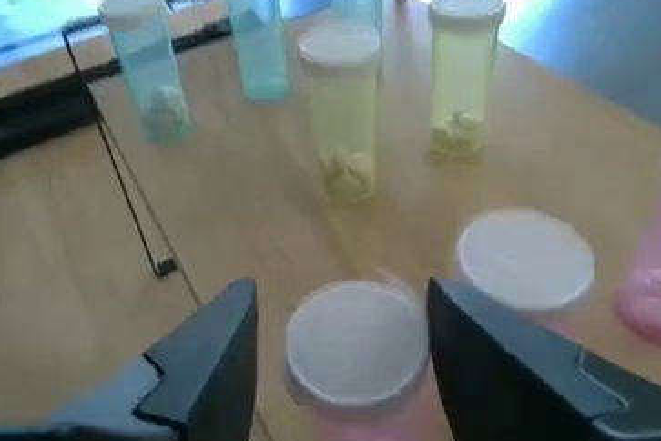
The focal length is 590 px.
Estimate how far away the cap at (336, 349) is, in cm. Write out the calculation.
Real size ≈ 2.5 cm
Opposite edges: (286, 349), (427, 349)
Size in the image = 427 - 286 = 141 px
Distance from the camera = focal length * real size / size in the image = 590 * 2.5 / 141 = 10.5 cm
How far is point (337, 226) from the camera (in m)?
0.223
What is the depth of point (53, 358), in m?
0.362
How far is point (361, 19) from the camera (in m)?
0.302
